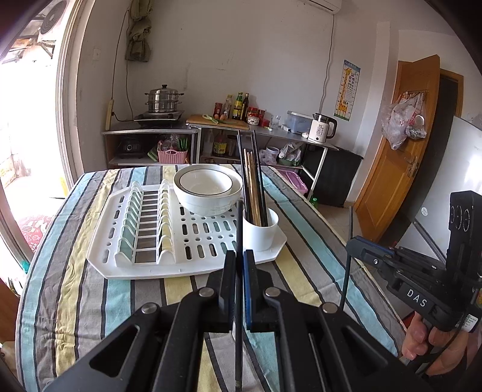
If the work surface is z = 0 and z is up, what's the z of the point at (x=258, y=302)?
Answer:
Roughly 192mm.
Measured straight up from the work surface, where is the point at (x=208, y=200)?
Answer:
Roughly 71mm.
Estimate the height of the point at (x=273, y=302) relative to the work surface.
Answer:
Roughly 195mm.
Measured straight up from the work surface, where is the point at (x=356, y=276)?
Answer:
Roughly 0mm.
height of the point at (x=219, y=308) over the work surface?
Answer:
Roughly 188mm.
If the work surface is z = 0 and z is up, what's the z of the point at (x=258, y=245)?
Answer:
Roughly 26mm.
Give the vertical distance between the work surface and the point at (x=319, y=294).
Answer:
Roughly 0mm.
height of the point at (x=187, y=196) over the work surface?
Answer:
Roughly 70mm.
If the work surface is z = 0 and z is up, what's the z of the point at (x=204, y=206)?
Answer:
Roughly 56mm.
